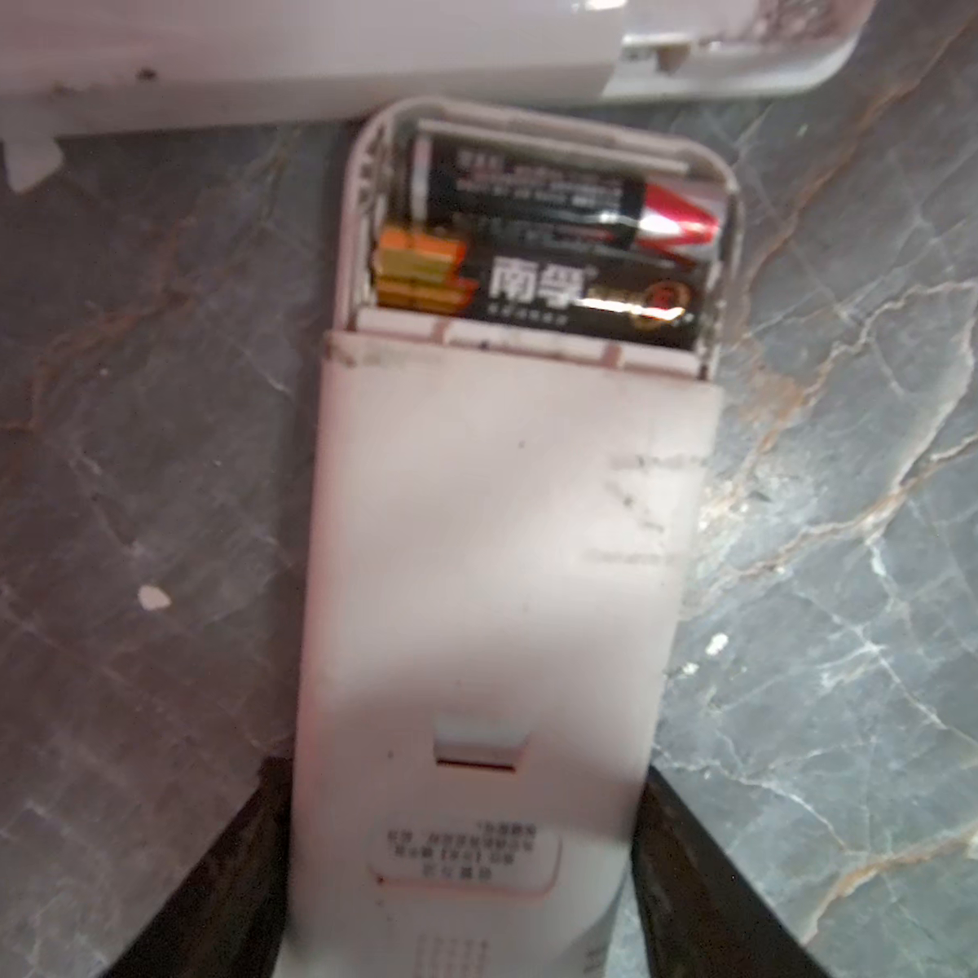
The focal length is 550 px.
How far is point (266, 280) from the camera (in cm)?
8.3
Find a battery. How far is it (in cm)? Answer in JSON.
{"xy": [490, 191], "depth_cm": 7.0}
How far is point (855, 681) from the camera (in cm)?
9.9
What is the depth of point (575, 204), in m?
0.070
